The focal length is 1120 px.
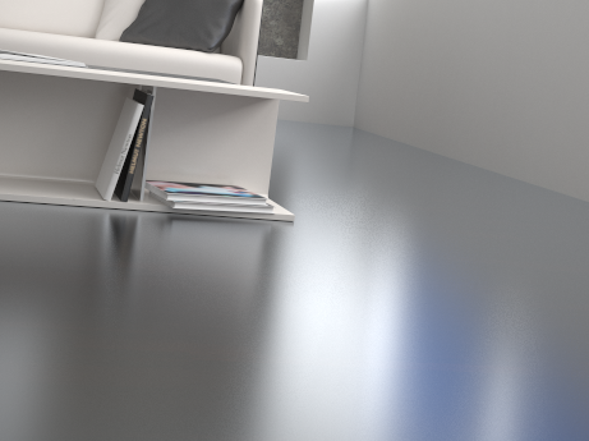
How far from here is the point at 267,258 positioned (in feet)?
7.54

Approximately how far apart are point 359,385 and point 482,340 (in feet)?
1.26

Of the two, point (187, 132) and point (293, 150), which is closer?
point (187, 132)

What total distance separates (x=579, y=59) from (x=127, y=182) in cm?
225

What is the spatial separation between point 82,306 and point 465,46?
157 inches

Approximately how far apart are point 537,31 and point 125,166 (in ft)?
8.16

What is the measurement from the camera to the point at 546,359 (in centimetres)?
173

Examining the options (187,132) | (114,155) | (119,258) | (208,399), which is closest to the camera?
(208,399)

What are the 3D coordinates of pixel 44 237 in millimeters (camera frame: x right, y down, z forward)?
(-491, 29, 2256)

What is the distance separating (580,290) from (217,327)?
949 mm

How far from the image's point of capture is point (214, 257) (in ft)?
7.37

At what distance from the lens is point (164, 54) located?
4.51m

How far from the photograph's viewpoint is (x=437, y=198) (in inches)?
146

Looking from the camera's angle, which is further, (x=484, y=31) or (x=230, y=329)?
(x=484, y=31)

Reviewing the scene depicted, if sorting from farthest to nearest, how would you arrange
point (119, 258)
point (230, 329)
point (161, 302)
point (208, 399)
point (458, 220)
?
1. point (458, 220)
2. point (119, 258)
3. point (161, 302)
4. point (230, 329)
5. point (208, 399)

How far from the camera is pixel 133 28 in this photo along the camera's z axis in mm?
4799

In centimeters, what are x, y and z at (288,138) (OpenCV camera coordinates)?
(-3, -41, 558)

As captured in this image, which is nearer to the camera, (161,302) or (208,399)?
(208,399)

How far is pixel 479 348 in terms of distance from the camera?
1.76 meters

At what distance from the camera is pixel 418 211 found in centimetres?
332

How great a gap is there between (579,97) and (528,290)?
219 centimetres

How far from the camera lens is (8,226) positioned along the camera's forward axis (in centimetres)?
232

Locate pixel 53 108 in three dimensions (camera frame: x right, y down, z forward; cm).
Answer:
(-62, -29, 291)
